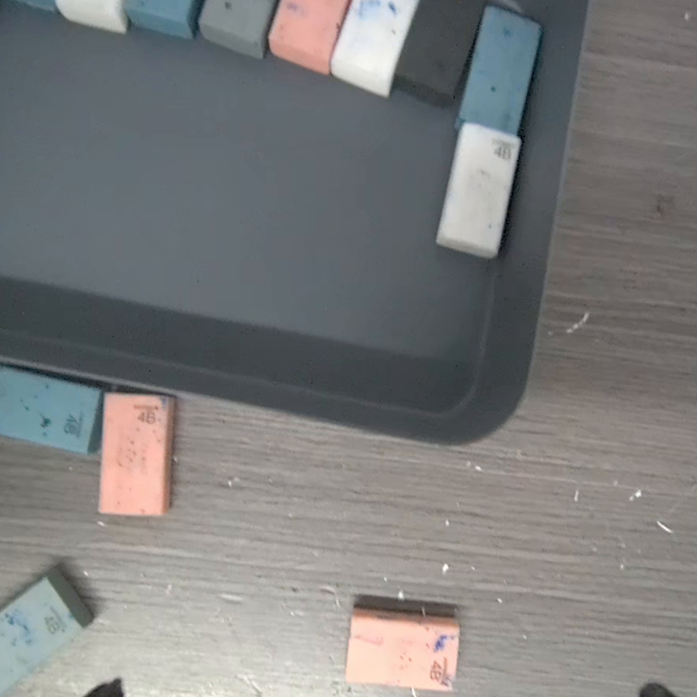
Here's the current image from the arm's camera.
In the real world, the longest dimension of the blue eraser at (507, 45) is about 0.044 meters.
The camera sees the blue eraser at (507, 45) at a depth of 0.210 meters.
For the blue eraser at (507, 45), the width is 0.025 meters.
